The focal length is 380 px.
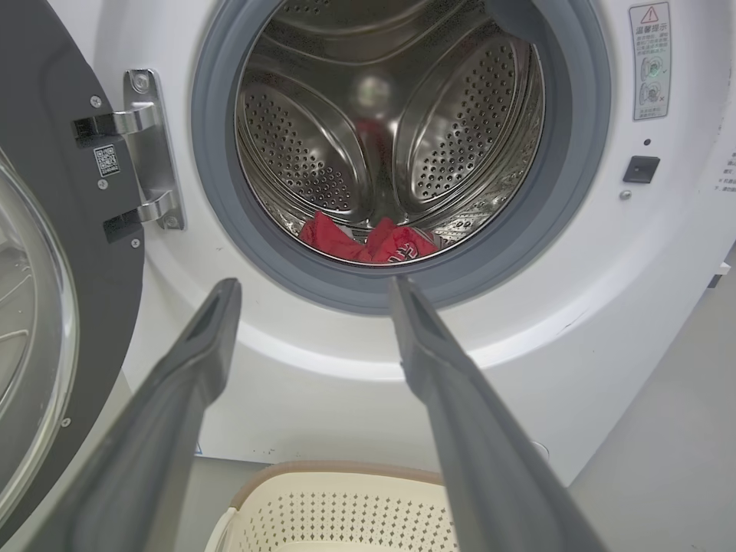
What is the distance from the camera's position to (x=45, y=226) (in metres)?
0.161

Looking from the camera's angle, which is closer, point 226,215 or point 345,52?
point 226,215

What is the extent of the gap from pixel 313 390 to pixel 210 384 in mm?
390

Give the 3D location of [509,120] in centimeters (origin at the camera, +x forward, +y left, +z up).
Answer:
(69.6, -24.9, 27.7)

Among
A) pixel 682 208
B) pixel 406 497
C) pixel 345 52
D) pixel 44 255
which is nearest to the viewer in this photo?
pixel 44 255

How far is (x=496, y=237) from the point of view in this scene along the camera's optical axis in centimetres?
40.0

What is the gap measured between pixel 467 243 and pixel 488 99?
14.78 inches

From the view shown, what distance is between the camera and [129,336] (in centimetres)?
31.4

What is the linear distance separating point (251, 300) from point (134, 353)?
0.540 feet

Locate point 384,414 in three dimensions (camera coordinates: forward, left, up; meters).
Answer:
(0.477, -0.018, -0.171)

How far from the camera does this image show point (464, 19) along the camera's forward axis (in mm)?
598

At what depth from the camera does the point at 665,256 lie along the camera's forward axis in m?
0.353

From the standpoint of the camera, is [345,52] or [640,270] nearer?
[640,270]

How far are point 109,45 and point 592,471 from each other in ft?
2.671

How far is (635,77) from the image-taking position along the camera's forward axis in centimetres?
29.2

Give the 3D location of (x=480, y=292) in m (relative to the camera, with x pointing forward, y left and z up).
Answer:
(0.395, -0.110, -0.017)

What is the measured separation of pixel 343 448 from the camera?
521mm

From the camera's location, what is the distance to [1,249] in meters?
0.195

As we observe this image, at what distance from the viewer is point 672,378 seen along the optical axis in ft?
2.654

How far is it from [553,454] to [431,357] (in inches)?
21.41

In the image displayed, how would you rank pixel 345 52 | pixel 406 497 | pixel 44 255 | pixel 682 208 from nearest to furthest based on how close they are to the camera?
1. pixel 44 255
2. pixel 682 208
3. pixel 406 497
4. pixel 345 52

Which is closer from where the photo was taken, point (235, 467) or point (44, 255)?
point (44, 255)

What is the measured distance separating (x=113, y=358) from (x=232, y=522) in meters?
0.207
